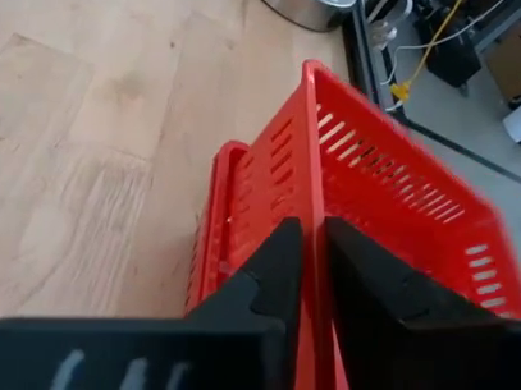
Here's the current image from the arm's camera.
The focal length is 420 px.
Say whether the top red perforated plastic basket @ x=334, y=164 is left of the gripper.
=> nope
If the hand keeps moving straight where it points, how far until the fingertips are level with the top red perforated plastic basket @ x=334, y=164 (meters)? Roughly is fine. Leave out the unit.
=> 0.09
